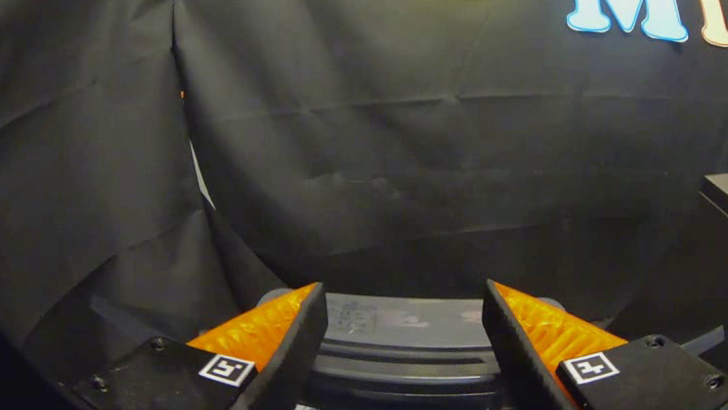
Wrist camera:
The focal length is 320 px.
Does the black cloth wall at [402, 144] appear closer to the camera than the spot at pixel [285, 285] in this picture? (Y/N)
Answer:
Y
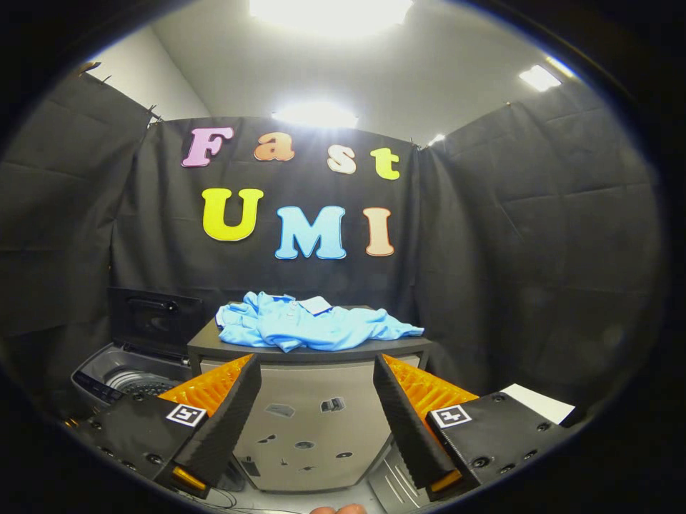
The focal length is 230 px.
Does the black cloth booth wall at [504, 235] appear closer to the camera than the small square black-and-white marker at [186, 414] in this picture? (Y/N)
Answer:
N
